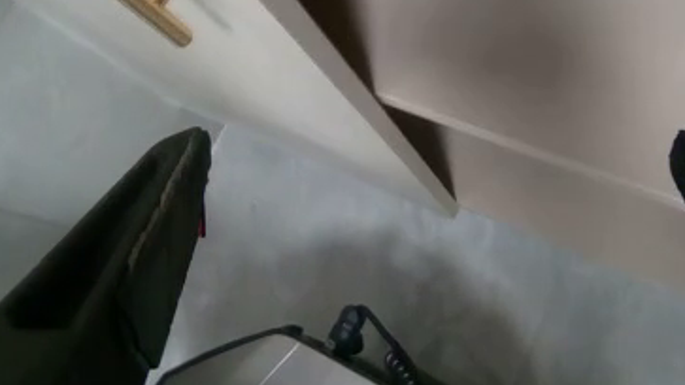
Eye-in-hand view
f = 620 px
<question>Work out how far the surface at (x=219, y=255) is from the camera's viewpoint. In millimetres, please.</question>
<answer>That's 904 mm.</answer>
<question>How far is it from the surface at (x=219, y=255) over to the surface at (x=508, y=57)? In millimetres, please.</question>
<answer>Approximately 609 mm.</answer>
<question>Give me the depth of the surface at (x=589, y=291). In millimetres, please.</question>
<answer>Somewhere near 692 mm.</answer>
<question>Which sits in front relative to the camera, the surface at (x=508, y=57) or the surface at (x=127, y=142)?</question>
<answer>The surface at (x=508, y=57).</answer>
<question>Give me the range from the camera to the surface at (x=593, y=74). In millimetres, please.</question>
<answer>It's about 369 mm away.</answer>
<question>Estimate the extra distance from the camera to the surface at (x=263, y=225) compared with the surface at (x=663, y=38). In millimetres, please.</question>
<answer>The surface at (x=263, y=225) sits 528 mm further back.</answer>
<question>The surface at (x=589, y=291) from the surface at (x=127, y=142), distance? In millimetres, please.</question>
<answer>606 mm or so.</answer>
